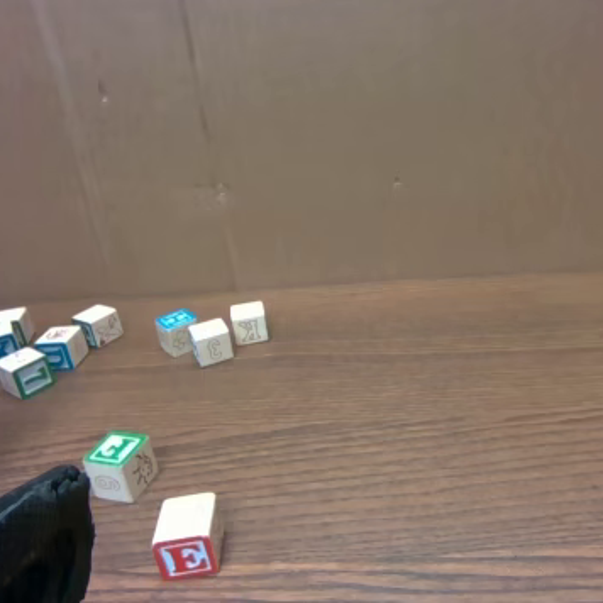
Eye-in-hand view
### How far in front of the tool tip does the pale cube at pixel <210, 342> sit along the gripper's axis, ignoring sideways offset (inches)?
13.8 inches

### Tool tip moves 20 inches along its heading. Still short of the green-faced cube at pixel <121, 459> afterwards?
no

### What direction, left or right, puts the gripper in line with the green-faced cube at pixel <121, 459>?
left

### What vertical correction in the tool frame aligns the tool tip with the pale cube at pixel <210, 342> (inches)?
6.6 inches down

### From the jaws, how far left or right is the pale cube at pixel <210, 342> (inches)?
5.9 inches left

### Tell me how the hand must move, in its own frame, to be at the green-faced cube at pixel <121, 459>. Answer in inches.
6.3 inches left, 6.4 inches down and 7.7 inches forward

